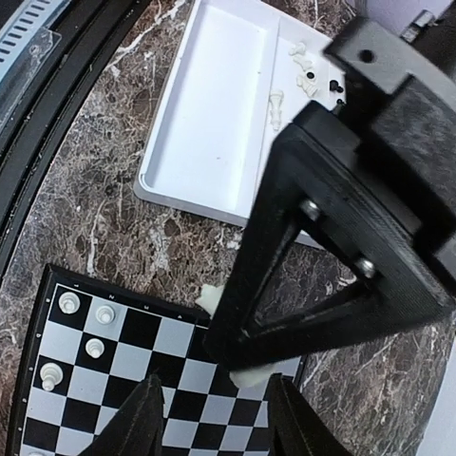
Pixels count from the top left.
Give the depth of the white pawn seen at 50,374 relative to the camera. Roughly is fine.
Answer:
about 9 in
What's the camera's distance to the white tray seen at 211,137? Roughly is fine.
Answer:
about 13 in
Sideways move to line up with the white pawn seen at 50,374, please. Roughly is fine.
Answer:
5 in to the left
